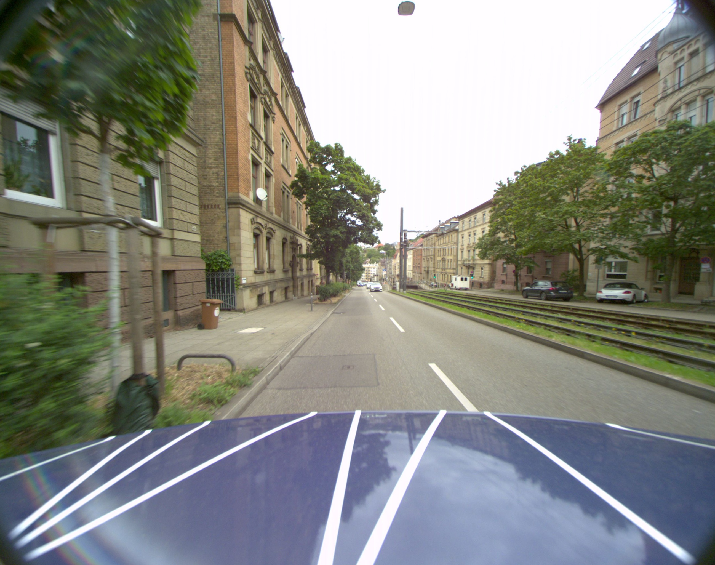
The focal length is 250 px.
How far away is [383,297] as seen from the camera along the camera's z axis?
24611 mm

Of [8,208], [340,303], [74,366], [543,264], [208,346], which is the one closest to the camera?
[74,366]

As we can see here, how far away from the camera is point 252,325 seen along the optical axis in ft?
30.9

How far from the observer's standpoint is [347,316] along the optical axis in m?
12.8

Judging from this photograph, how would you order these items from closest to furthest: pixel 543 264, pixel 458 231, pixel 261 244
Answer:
pixel 261 244 < pixel 543 264 < pixel 458 231

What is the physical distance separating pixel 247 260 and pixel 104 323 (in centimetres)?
1066

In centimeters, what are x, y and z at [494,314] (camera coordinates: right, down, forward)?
(589, 127, 1090)

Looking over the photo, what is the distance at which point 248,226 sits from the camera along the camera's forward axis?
11799mm

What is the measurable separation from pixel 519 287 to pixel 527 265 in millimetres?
4121

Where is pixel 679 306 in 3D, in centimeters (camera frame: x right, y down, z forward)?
(1820, 120, 1426)

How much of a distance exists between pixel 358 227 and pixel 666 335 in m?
14.0

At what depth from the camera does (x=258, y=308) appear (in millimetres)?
12959

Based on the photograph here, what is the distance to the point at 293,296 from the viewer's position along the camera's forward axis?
19192 millimetres

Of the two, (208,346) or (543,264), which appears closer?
(208,346)

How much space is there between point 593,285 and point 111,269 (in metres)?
34.5

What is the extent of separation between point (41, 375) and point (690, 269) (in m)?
31.2

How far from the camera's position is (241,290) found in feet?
36.4

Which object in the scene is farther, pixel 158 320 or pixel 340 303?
pixel 340 303

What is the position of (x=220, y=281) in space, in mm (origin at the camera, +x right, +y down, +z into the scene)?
(-6090, -160, 11075)

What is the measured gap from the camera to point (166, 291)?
22.9 feet

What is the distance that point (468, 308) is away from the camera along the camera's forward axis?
1347 centimetres

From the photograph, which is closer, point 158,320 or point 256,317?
point 158,320

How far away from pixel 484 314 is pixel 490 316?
1.12m
